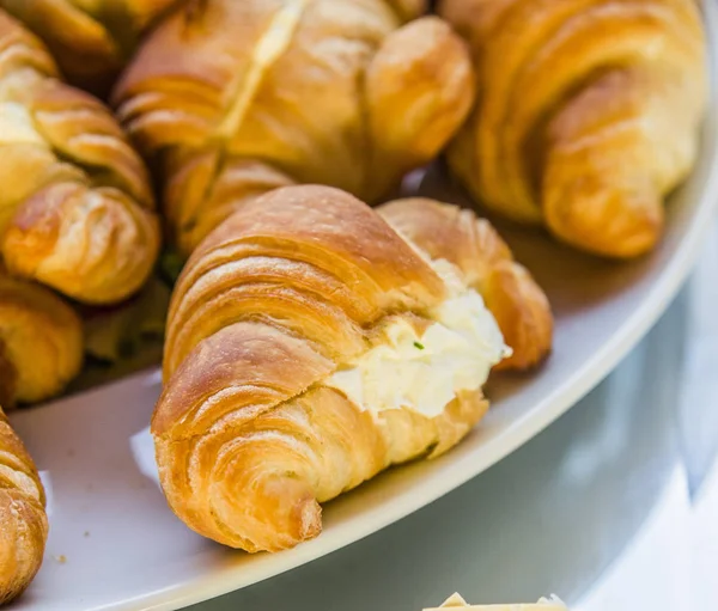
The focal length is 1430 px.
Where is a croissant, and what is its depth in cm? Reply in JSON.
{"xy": [317, 359], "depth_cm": 34.3}
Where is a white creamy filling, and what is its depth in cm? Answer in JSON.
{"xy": [427, 359], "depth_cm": 35.8}
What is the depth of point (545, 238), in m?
0.466
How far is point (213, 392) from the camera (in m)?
0.337
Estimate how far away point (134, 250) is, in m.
0.406
